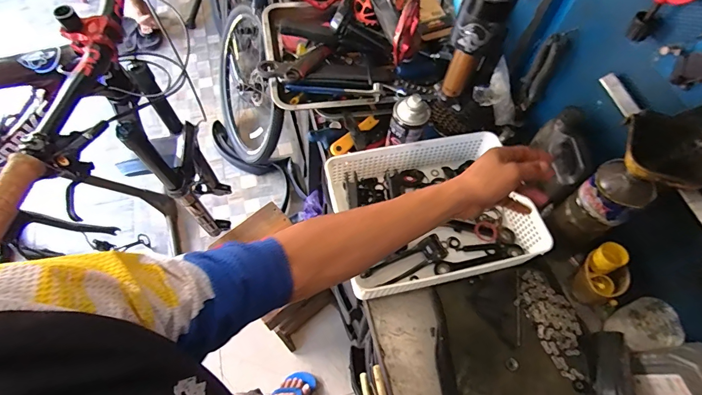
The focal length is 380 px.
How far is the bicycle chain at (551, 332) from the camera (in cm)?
63.0
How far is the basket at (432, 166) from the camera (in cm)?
66.4
